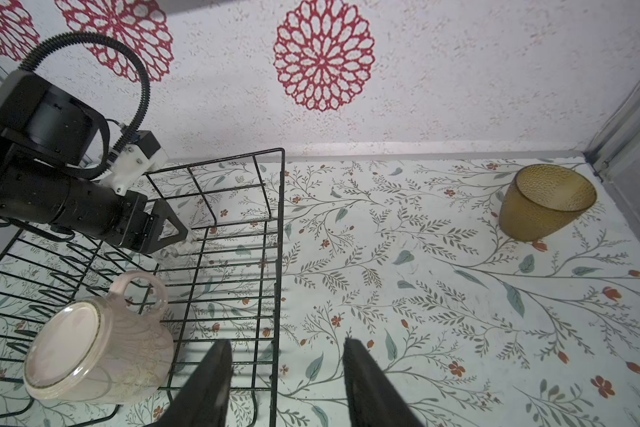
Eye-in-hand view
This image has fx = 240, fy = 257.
How far does the hand have to reach forward to get level with the mug at (101, 350)?
A) 0.088 m
B) 0.046 m

A)

Does the amber tumbler appear on the left or right relative to the tool tip?
A) right
B) left

A)

Should the end effector go left or right so it's aligned with the mug at (101, 350)?
A) right
B) left

B)

How far does the TCP still need to travel forward to reach the level of the dish rack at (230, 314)?
A) 0.435 m
B) 0.201 m

B)

how much to nudge the hand left or right for the dish rack
A) left 0.082 m
B) right 0.082 m

A)

Give the depth of the amber tumbler relative to the camera.
A) 0.322 m
B) 0.115 m
C) 0.192 m
D) 0.540 m

A)

